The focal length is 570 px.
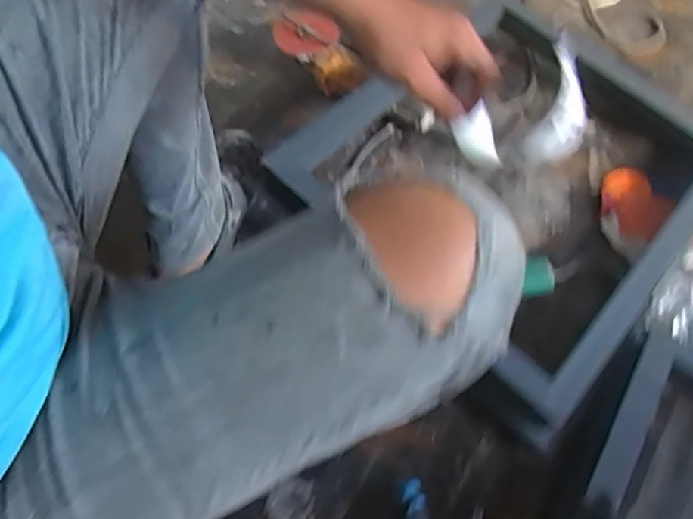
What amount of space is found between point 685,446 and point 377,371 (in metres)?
0.541

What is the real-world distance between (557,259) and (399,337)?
1.782 feet

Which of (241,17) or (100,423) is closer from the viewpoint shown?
(100,423)

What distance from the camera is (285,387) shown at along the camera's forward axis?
301 mm

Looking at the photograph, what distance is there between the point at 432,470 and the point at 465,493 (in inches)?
1.72

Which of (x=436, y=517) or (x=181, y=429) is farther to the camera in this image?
(x=436, y=517)

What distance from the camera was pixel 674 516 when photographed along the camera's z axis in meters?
0.636

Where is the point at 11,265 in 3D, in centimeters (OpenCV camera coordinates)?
(-16.5, 0.2, 29.4)

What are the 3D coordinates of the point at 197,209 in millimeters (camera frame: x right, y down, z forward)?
(-179, -62, 695)

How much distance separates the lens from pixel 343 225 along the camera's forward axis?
31.2cm

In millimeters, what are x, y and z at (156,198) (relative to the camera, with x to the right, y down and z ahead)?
(-215, -72, 659)

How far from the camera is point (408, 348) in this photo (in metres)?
0.302

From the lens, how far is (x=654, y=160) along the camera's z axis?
0.935 meters

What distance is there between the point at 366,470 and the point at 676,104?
2.383ft

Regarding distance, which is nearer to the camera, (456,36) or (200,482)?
(200,482)

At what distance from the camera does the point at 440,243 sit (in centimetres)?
29.9

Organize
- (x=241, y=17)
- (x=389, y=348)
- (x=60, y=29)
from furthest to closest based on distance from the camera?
1. (x=241, y=17)
2. (x=60, y=29)
3. (x=389, y=348)

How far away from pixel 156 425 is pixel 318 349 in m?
0.093

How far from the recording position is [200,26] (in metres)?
0.573

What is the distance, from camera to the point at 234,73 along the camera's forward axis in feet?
3.287

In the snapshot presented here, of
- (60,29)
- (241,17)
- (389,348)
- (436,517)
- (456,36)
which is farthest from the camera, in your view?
(241,17)

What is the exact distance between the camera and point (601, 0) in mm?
1054

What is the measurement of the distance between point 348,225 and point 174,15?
13.33 inches
